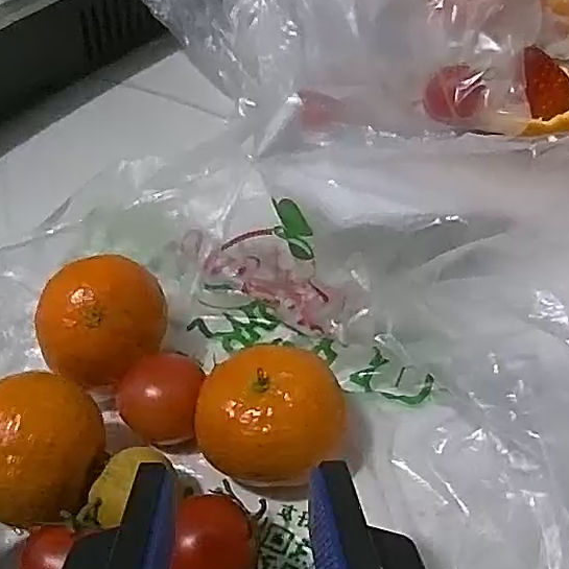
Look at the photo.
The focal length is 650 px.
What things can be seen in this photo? oranges, tomatoes, a yellow fruit, plastic bags, gripper fingers
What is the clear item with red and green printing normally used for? carrying or holding groceries
Tell me if the orange @ (268, 407) is wider than 3 centimetres. Answer yes or no. yes
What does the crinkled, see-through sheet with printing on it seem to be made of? thin plastic
In three-dimensional space, how far apart are the tomato @ (211, 545) and the orange @ (268, 407)? 3.7 centimetres
